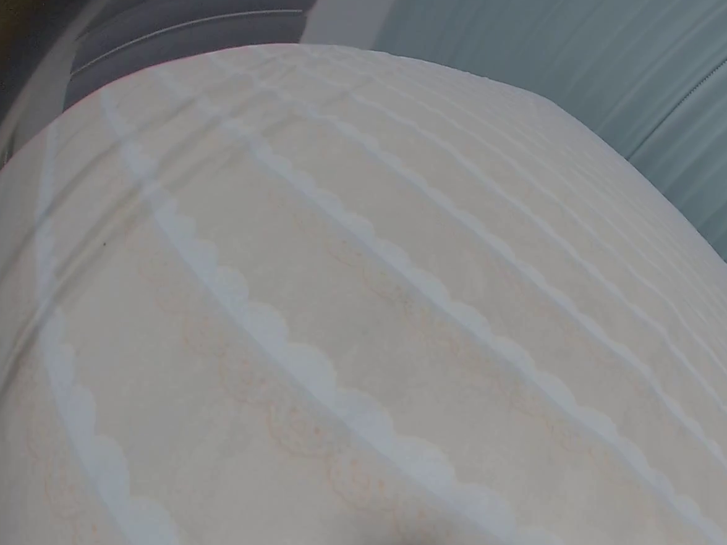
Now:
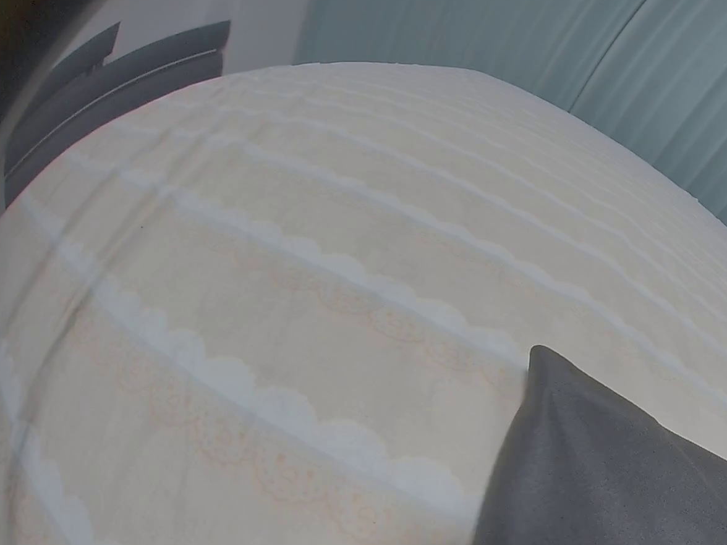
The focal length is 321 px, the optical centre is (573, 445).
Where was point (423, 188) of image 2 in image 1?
[444, 246]
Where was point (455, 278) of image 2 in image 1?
[452, 401]
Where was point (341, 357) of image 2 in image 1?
[285, 528]
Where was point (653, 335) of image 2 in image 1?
[676, 477]
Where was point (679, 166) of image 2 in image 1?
[724, 235]
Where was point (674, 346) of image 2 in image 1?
[695, 489]
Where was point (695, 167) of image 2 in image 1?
out of view
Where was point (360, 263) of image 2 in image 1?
[331, 365]
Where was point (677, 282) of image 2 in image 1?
[710, 391]
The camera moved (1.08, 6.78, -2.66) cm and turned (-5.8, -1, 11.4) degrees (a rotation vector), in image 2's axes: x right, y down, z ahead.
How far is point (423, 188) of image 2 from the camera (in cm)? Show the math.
Same point in image 1: (444, 246)
Lens distortion: too large to triangulate
Depth by eye ≈ 17.7 cm
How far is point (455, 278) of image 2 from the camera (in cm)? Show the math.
Same point in image 1: (452, 401)
Lens distortion: too large to triangulate
Depth by eye ≈ 15.3 cm
